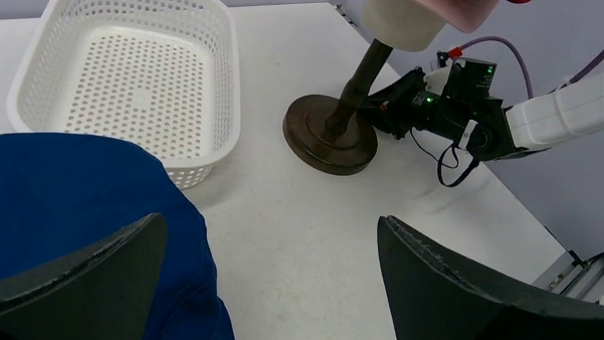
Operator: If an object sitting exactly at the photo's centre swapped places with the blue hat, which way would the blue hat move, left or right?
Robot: Right.
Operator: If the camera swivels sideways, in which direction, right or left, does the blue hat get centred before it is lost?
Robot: Left.
